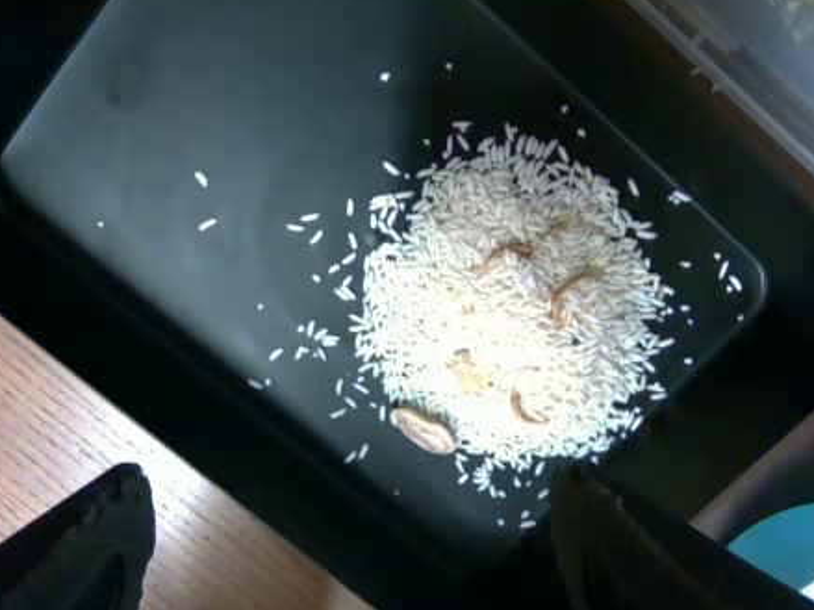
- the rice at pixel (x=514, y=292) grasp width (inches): 4
